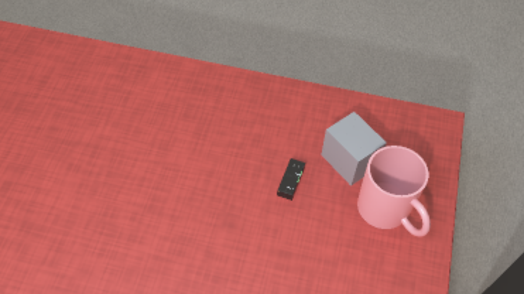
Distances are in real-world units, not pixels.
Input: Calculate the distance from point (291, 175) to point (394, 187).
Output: about 6.1 inches
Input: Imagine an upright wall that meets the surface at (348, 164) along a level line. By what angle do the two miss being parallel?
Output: about 0 deg
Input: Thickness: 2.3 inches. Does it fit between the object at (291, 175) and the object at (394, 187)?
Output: yep
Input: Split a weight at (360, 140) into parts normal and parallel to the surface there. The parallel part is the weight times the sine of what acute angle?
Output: about 0 deg
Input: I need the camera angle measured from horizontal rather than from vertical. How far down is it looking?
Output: about 56 deg
